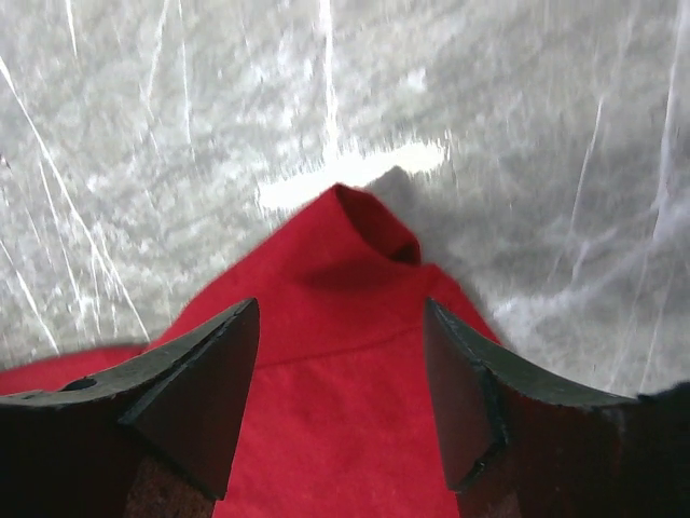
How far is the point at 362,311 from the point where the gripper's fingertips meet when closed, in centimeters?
2.5

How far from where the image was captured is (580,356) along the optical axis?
15.8cm

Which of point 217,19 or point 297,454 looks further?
point 297,454

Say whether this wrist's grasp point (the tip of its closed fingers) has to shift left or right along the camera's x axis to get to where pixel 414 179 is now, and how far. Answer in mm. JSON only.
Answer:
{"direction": "right", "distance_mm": 29}

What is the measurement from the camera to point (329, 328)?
181 mm

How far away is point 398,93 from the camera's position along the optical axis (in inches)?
6.20

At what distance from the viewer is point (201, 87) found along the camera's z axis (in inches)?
7.59

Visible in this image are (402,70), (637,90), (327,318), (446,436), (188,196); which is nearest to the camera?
(446,436)

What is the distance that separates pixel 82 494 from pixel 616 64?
0.543 feet

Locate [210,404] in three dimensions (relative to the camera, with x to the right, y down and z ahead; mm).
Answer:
(-34, 35, 101)

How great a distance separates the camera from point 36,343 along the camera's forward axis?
32.3 centimetres

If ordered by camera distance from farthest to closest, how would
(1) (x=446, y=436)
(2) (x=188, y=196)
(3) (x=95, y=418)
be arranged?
1. (2) (x=188, y=196)
2. (1) (x=446, y=436)
3. (3) (x=95, y=418)

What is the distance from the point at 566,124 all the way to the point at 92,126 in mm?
234

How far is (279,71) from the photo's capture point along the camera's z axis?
0.175 m

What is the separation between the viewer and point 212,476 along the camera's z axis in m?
0.103

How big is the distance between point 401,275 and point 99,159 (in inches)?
7.44

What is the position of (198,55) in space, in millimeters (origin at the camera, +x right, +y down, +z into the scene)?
(-69, -90, 188)

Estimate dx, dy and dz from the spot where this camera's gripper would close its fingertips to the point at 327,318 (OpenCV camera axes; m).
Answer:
(-0.006, 0.007, 0.027)

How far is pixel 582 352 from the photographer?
0.516 feet

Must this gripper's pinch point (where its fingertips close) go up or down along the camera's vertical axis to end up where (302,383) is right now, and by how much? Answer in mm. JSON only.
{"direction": "down", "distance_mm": 43}

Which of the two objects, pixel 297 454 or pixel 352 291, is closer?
pixel 352 291

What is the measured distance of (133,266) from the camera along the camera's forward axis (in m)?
0.249

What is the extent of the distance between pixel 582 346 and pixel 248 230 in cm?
15.2

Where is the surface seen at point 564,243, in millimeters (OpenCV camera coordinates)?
(74, -5, 149)

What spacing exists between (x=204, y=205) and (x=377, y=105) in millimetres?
103

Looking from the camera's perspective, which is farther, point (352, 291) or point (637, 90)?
point (352, 291)

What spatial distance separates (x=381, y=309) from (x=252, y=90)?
0.355 ft
